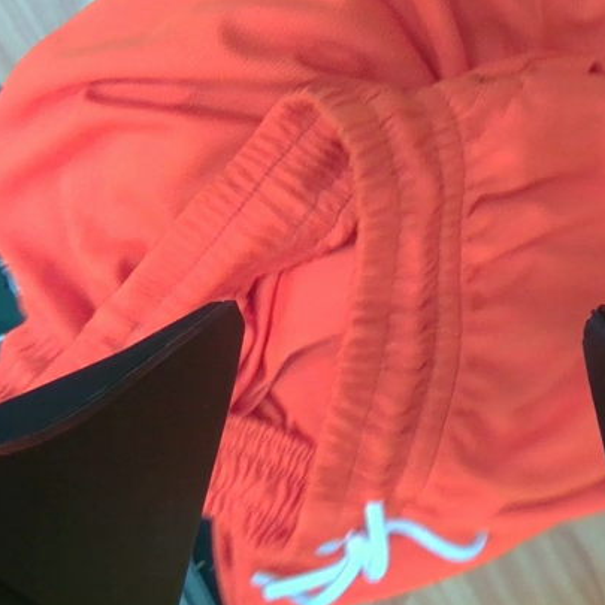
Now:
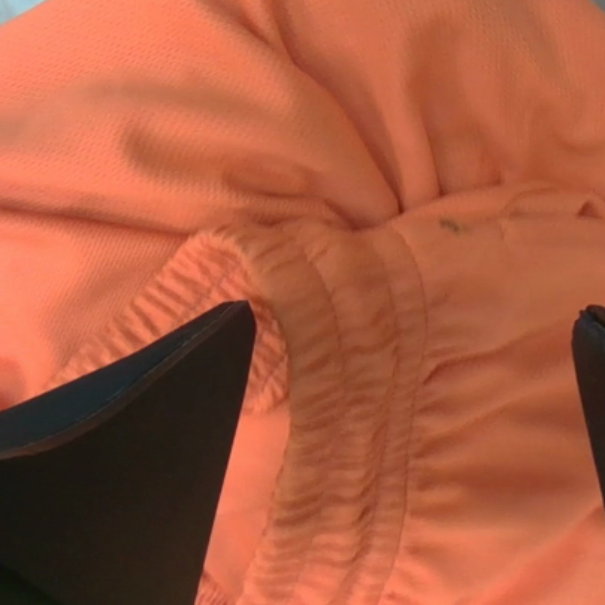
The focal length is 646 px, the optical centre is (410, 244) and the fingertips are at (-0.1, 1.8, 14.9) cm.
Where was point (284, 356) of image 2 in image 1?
[353, 189]
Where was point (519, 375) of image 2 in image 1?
[547, 210]
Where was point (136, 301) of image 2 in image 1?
[234, 159]
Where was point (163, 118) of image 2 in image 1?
[248, 17]
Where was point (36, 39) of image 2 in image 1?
out of view
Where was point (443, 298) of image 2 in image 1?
[476, 135]
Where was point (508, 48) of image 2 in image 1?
out of view
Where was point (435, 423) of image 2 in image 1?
[480, 251]
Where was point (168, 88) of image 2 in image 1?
out of view
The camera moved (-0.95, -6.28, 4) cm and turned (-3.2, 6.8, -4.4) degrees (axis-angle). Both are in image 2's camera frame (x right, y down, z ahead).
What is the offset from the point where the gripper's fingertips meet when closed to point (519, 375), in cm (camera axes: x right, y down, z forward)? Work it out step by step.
Match in image 1: (547, 210)
Lens distortion: small
Corrected for the turn = (547, 210) rotated by (3.2, -6.8, 4.4) degrees = (472, 182)
Parallax in y = 182 − 375 = -193 px
Pixels from centre = 182 − 244 = -62 px
Depth = (focal length × move down − pixels from centre × move ahead) ÷ parallax = (646 × (-6.28) − (-62) × 4) ÷ (-193) = (-4056.88 − (-248)) ÷ (-193) = -3808.88 ÷ (-193) = 19.7 cm
Right of the camera = (x − centre x) × depth ÷ focal length = (519 − 410) × 19.7 ÷ 646 = 3.3 cm
Down from the camera = (y − centre y) × depth ÷ focal length = (375 − 244) × 19.7 ÷ 646 = 4.0 cm
From the fingertips = (right, down, depth) − fingertips = (3.3, 4.0, 19.7) − (-0.1, 1.8, 14.9) = (3.4, 2.2, 4.8) cm
Between the fingers? no
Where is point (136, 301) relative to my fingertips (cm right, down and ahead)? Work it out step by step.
Match in image 1: (234, 159)
Lens distortion: small
Corrected for the turn = (234, 159) rotated by (3.2, -6.8, 4.4) degrees = (155, 101)
Parallax in y = 101 − 301 = -200 px
Pixels from centre = 101 − 244 = -143 px
Depth = (focal length × move down − pixels from centre × move ahead) ÷ parallax = (646 × (-6.28) − (-143) × 4) ÷ (-200) = (-4056.88 − (-572)) ÷ (-200) = -3484.88 ÷ (-200) = 17.4 cm
Right of the camera = (x − centre x) × depth ÷ focal length = (136 − 410) × 17.4 ÷ 646 = -7.4 cm
Down from the camera = (y − centre y) × depth ÷ focal length = (301 − 244) × 17.4 ÷ 646 = 1.5 cm
From the fingertips = (right, down, depth) − fingertips = (-7.4, 1.5, 17.4) − (-0.1, 1.8, 14.9) = (-7.3, -0.3, 2.5) cm
Between the fingers? no
